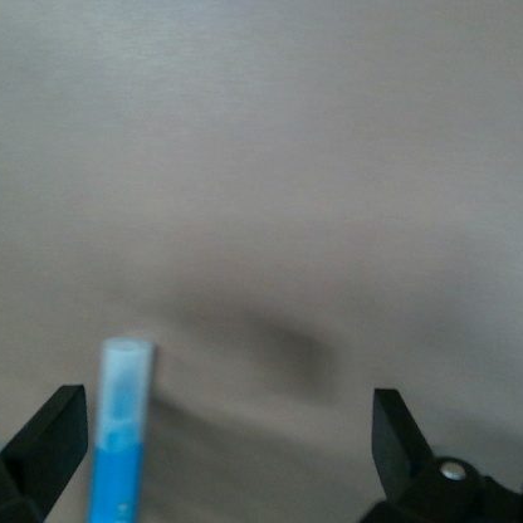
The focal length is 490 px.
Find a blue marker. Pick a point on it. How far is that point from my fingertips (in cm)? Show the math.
Where the fingertips would meet: pixel (235, 400), depth ≈ 16.4 cm
Blue marker: pixel (126, 356), depth ≈ 16.4 cm
Ahead = object depth - fingertip depth = 16.4 - 16.4 = 0.0 cm
Right of the fingertips ≈ -3.7 cm
Down from the fingertips ≈ -1.5 cm
Distance = √(ahead² + right² + down²) = √(0.0² + (-3.7)² + (-1.5)²) = 4.0 cm
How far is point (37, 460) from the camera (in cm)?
11.8
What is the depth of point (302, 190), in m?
0.162
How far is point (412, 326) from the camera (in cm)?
16.4
